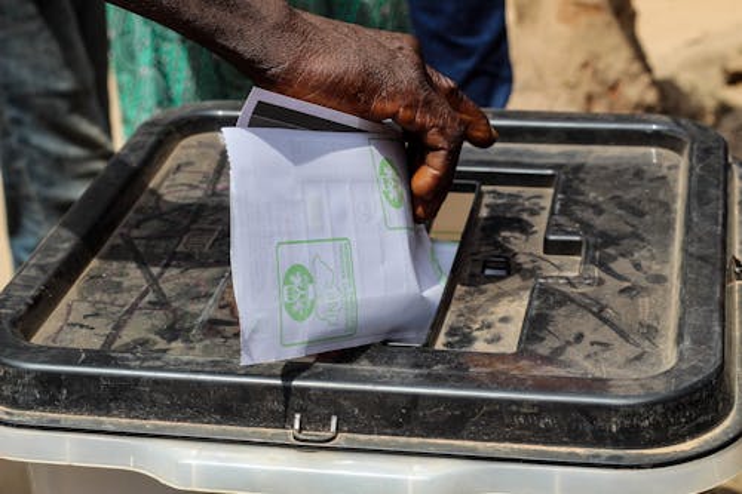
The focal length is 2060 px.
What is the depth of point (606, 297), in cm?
144.0
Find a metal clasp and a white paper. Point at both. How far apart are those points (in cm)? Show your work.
Metal clasp: at (313, 435), depth: about 133.8 cm
White paper: at (324, 239), depth: about 135.6 cm
Gap in the image plane: about 12.8 cm
Depth gap = 135.6 - 133.8 = 1.8 cm
Distance = sqrt(gap in the image plane^2 + depth gap^2) = sqrt(12.8^2 + 1.8^2) = 12.9 cm
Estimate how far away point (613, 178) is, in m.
1.612
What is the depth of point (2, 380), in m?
1.386
